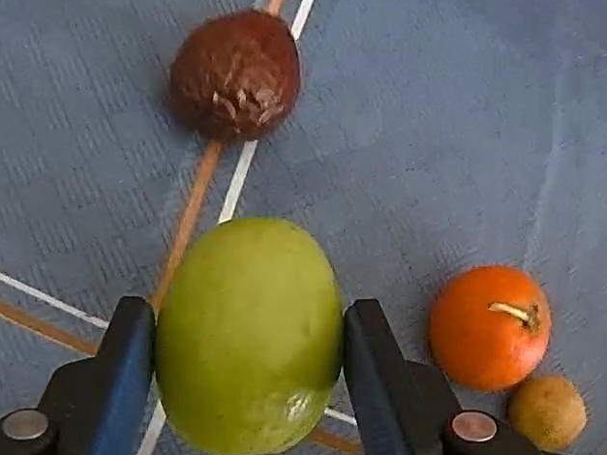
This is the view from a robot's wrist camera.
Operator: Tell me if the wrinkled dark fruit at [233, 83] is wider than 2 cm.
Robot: yep
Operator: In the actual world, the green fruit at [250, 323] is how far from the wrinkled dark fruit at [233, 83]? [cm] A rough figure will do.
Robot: 7 cm
